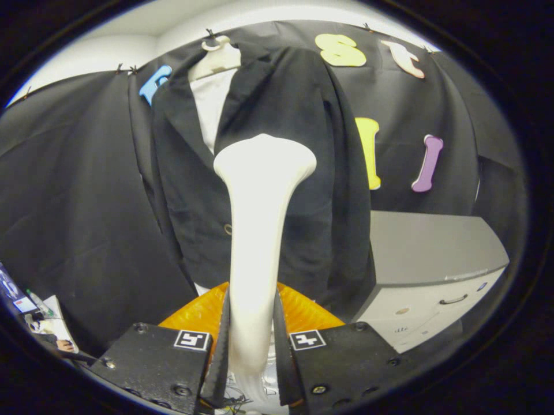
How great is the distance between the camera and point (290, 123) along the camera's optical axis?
0.270m

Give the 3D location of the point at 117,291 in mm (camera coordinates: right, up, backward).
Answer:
(-886, -561, -640)

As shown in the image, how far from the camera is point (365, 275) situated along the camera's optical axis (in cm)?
33.4

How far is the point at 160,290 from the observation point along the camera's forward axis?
0.932m

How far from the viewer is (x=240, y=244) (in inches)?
5.00

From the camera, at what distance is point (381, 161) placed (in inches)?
25.08

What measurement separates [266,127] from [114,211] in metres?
0.938

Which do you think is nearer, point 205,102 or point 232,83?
point 232,83

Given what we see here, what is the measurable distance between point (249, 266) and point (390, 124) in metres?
0.770

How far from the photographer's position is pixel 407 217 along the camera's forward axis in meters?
0.465

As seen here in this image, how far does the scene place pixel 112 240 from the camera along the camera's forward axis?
2.198 ft

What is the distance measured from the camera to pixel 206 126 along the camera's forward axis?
0.300 meters

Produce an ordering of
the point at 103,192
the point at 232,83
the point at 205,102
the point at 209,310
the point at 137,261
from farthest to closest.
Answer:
the point at 137,261, the point at 103,192, the point at 205,102, the point at 232,83, the point at 209,310

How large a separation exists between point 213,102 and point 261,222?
298 millimetres

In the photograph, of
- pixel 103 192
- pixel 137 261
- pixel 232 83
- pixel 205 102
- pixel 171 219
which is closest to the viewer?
pixel 232 83

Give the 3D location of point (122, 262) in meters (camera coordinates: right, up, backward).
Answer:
(-0.843, -0.355, -0.717)

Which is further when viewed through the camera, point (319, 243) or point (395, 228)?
point (395, 228)

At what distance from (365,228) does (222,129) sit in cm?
31.2

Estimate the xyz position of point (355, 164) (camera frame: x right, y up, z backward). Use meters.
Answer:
(0.132, 0.081, -0.284)

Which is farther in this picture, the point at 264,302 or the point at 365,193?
the point at 365,193

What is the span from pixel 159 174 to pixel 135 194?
67.8cm

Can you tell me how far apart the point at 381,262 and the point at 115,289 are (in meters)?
1.220

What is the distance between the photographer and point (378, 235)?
404 millimetres
